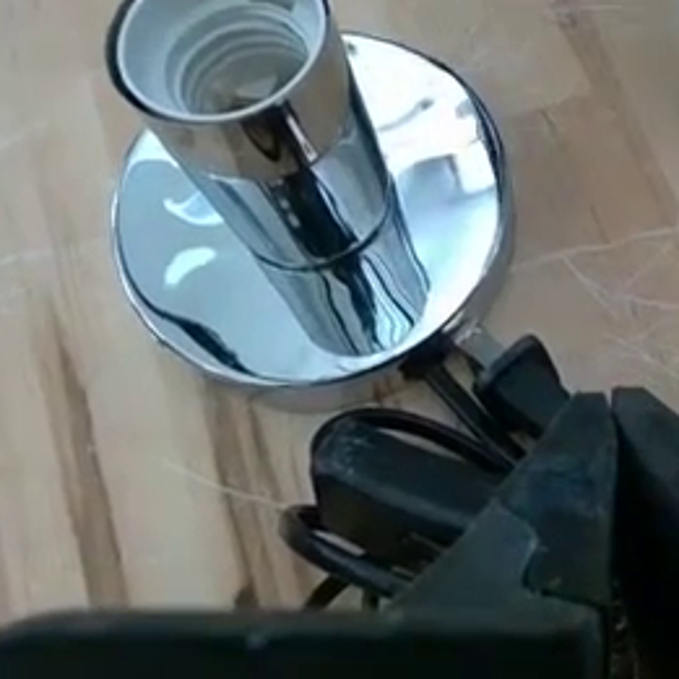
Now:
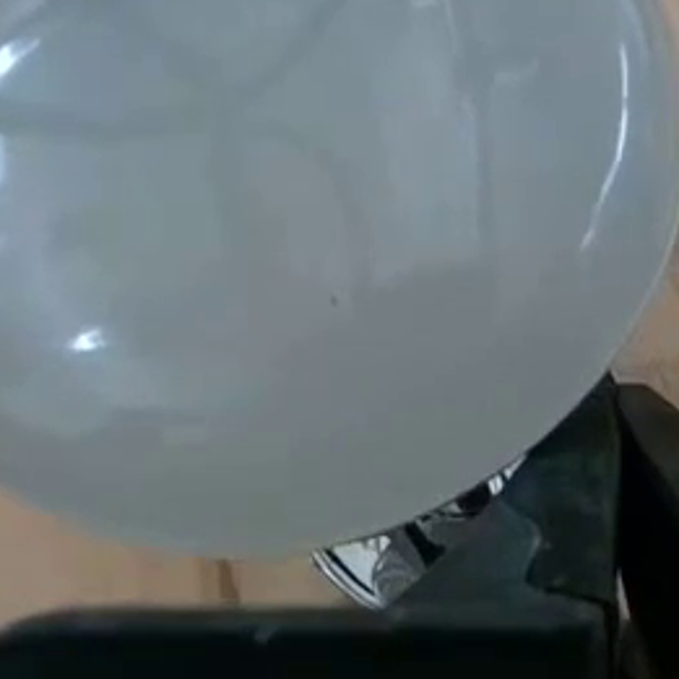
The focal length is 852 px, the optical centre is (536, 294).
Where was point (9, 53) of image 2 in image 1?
out of view
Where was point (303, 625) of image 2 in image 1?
on the gripper
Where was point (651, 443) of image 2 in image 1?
on the gripper
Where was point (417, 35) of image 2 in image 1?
out of view
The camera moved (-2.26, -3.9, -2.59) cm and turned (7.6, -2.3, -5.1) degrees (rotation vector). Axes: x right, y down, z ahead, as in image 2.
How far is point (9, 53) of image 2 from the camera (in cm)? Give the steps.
In image 1: out of view, so can't triangulate
Depth ≈ 9.5 cm
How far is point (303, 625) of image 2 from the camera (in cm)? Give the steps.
In image 1: it moves with the camera, so can't triangulate
Depth ≈ 3.5 cm
